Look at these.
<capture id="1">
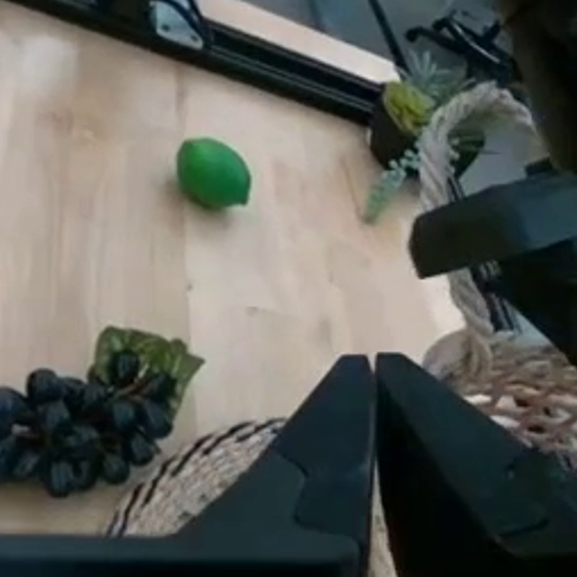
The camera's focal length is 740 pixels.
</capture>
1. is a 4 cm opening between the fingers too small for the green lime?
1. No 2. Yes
2
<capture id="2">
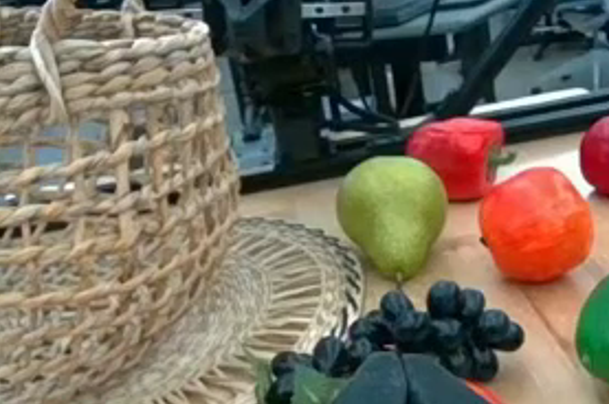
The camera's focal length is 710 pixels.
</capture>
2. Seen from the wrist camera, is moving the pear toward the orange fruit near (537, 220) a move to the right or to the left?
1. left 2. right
2
